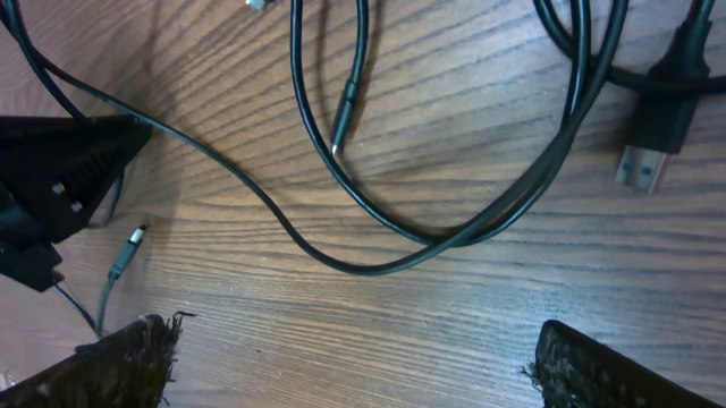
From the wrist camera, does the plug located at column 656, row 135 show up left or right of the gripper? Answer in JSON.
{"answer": "right"}
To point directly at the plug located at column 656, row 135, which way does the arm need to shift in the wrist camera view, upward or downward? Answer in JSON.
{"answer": "up"}
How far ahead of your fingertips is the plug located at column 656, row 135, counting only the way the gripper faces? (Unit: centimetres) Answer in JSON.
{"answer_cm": 4.4}
